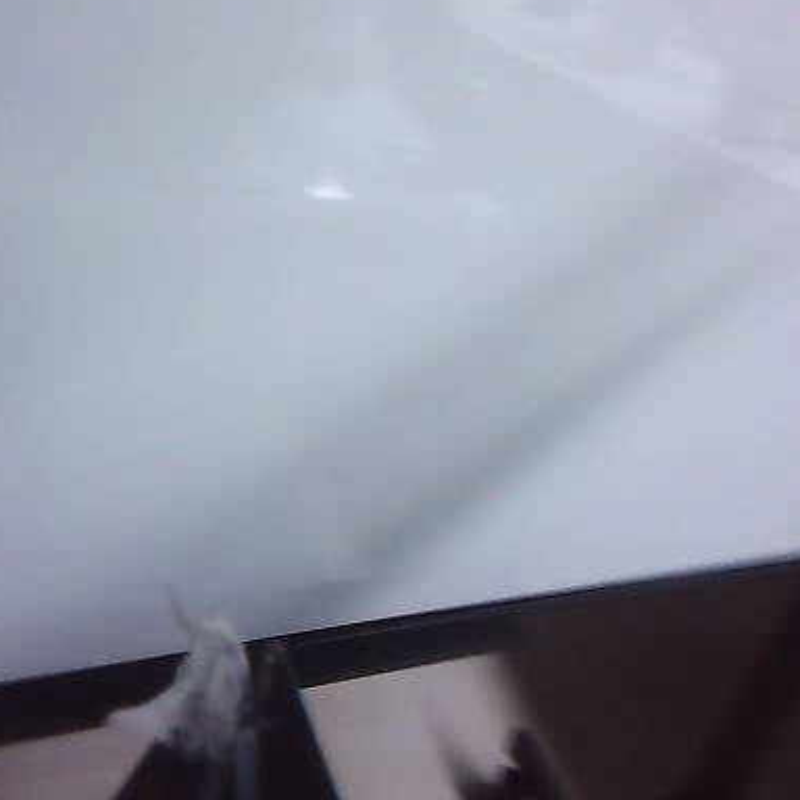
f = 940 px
Check whether the whiteboard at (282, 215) sits less than 60 centimeters away from the jaw tips. Return a boolean.
true
